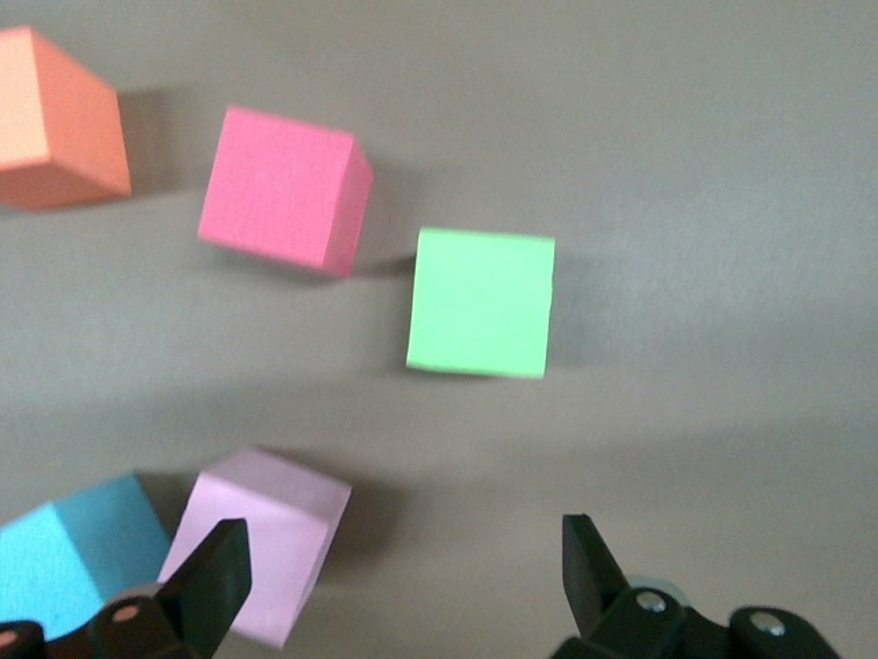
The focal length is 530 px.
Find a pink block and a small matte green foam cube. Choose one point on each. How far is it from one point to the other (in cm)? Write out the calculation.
Pink block: at (291, 181), depth ≈ 23.7 cm
Small matte green foam cube: at (483, 284), depth ≈ 23.5 cm
Offset across the image ≈ 9.7 cm
Depth offset = 23.7 − 23.5 = 0.2 cm
Total distance = √(offset across the image² + depth offset²) = √(9.7² + 0.2²) = 9.7 cm
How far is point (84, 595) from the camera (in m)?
0.235
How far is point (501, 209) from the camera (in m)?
0.294
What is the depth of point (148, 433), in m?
0.297
